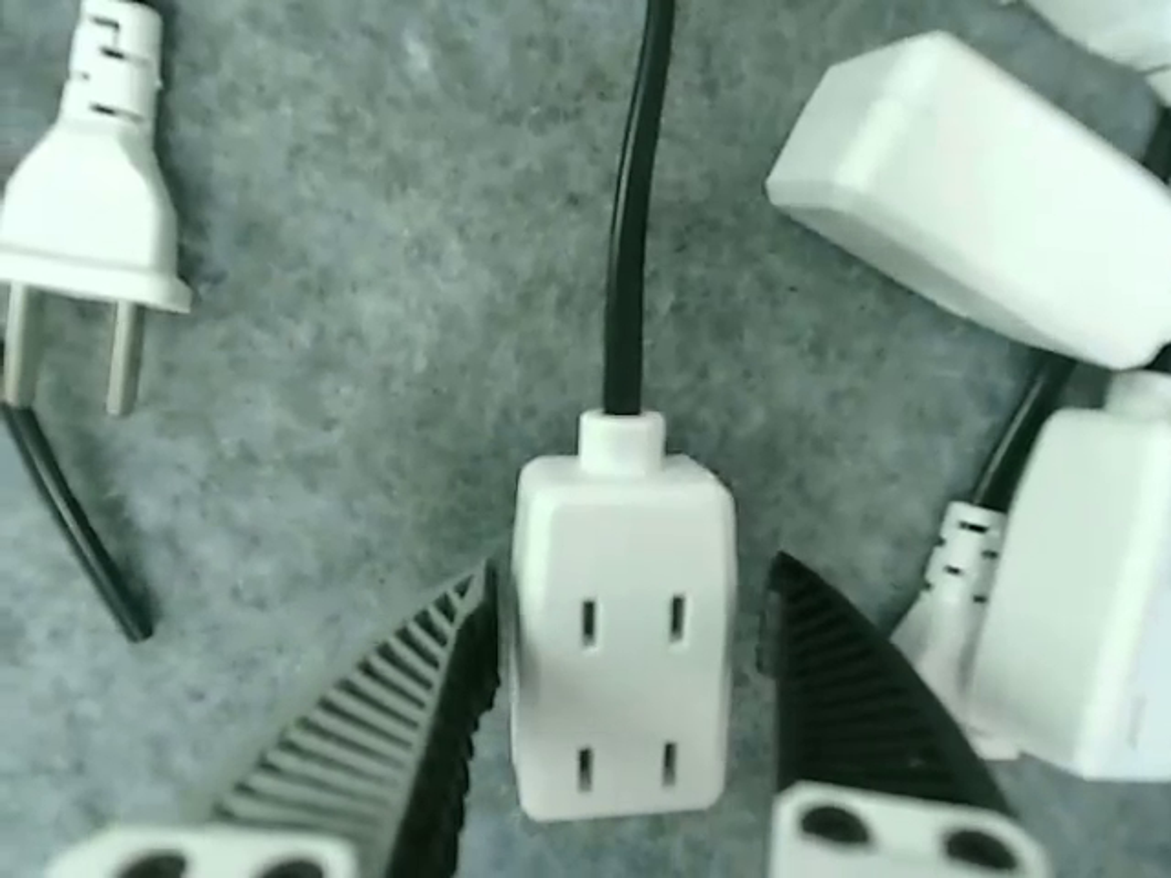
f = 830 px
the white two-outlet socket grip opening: 0.029 meters.
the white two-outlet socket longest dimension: 0.056 meters.
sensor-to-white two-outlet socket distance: 0.110 meters.
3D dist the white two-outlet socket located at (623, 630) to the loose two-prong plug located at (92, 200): 0.085 meters.
